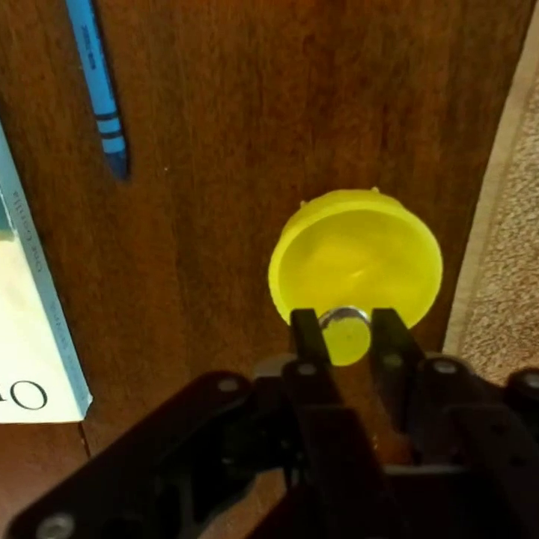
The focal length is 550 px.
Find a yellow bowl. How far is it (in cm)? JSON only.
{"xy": [364, 255], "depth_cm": 19.4}
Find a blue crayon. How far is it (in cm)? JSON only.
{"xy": [99, 90], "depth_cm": 18.7}
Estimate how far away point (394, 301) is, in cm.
19.5
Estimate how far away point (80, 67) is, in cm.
18.9
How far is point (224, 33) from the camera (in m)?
0.18
